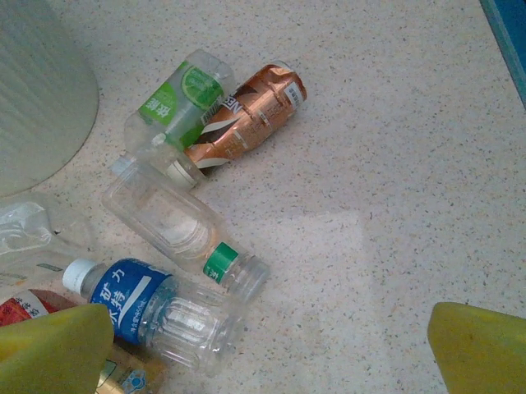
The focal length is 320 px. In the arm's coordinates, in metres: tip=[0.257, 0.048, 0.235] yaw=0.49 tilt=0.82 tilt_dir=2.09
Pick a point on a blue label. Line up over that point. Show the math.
Blue label: pixel (130, 282)
Spot straight below the gripper: (275, 320)
Offset right in the image ≈ -0.116 m
Offset up in the image ≈ 0.029 m
Image right, in the arm's axes = (cos(yaw), sin(yaw)) = (cos(0.49), sin(0.49)) = (0.882, 0.471)
Image up, in the arm's axes = (-sin(yaw), cos(yaw)) = (-0.471, 0.882)
Move = offset right × image right + offset up × image up = -0.116 × (0.882, 0.471) + 0.029 × (-0.471, 0.882) = (-0.116, -0.029) m
Target = tip + move = (0.257, 0.048) + (-0.116, -0.029) = (0.141, 0.019) m
Length of the move = √((-0.116)² + (-0.029)²) = 0.120 m
Lined up to begin with (within 0.02 m)? 0.120 ≥ 0.02, so no
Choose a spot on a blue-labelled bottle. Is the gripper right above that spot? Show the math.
Blue-labelled bottle: pixel (161, 312)
Spot straight below the gripper: (275, 320)
Offset right in the image ≈ -0.088 m
Offset up in the image ≈ 0.006 m
Image right, in the arm's axes = (cos(yaw), sin(yaw)) = (cos(0.49), sin(0.49)) = (0.882, 0.471)
Image up, in the arm's axes = (-sin(yaw), cos(yaw)) = (-0.471, 0.882)
Move = offset right × image right + offset up × image up = -0.088 × (0.882, 0.471) + 0.006 × (-0.471, 0.882) = (-0.080, -0.036) m
Target = tip + move = (0.257, 0.048) + (-0.080, -0.036) = (0.177, 0.012) m
Length of the move = √((-0.080)² + (-0.036)²) = 0.088 m
Lined up (within 0.02 m)? 0.088 ≥ 0.02, so no
